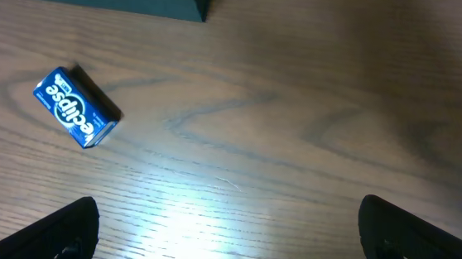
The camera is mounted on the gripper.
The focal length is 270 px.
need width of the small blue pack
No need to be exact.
Around 38 mm
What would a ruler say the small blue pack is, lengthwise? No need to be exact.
Around 79 mm
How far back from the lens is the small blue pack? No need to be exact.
Around 252 mm
